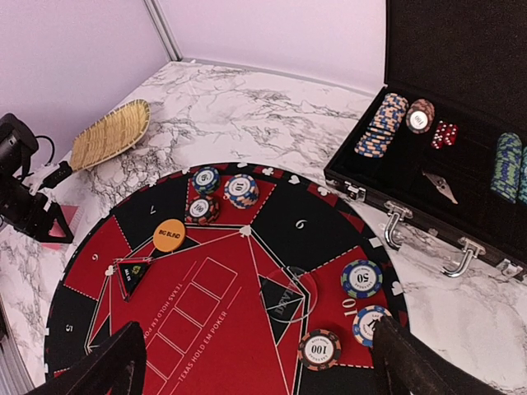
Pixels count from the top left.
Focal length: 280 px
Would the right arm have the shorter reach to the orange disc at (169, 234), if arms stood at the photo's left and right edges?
no

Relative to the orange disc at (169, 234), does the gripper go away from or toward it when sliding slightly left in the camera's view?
toward

